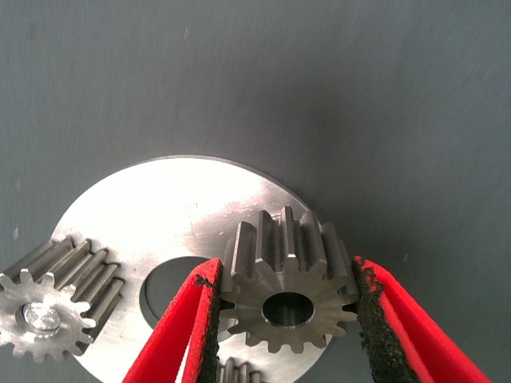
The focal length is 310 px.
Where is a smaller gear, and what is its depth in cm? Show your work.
Location: (59, 293)
Opposite edges: (61, 241), (61, 359)
Size in pixels = 359 - 241 = 118 px
Actual size ≈ 4.5 cm
Depth = focal length * actual size / size in pixels = 310 * 4.5 / 118 = 11.8 cm
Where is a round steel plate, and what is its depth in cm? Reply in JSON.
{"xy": [160, 211], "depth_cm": 12.7}
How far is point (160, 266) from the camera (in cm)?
14.0
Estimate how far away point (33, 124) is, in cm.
12.1
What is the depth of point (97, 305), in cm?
12.0
